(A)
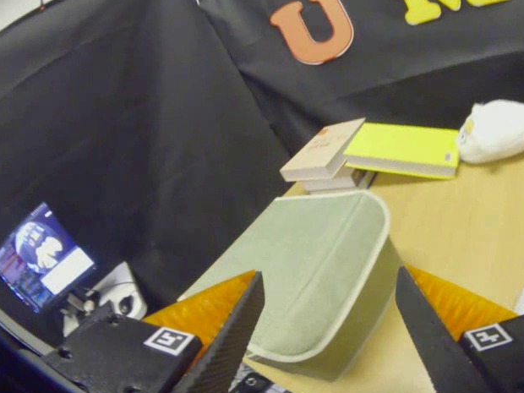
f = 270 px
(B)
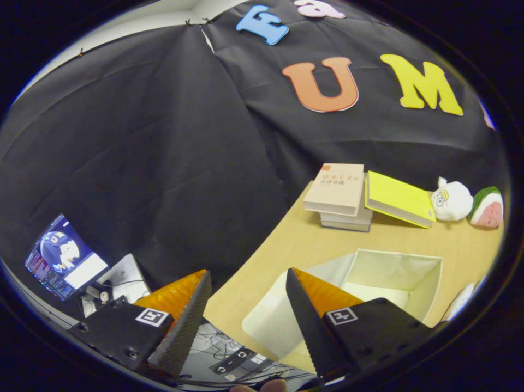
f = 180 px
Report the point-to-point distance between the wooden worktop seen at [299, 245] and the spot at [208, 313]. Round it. 35 cm
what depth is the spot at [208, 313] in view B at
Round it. 36 cm
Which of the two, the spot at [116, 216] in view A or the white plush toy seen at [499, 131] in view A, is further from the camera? The spot at [116, 216] in view A
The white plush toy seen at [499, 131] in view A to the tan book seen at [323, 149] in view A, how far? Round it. 40 cm
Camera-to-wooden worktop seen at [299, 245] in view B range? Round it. 51 cm
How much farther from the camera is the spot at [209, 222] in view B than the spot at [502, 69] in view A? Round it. 41 cm
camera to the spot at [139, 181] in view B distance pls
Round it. 59 cm
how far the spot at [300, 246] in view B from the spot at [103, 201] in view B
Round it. 78 cm
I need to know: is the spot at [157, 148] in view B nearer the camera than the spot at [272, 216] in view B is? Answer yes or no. Yes
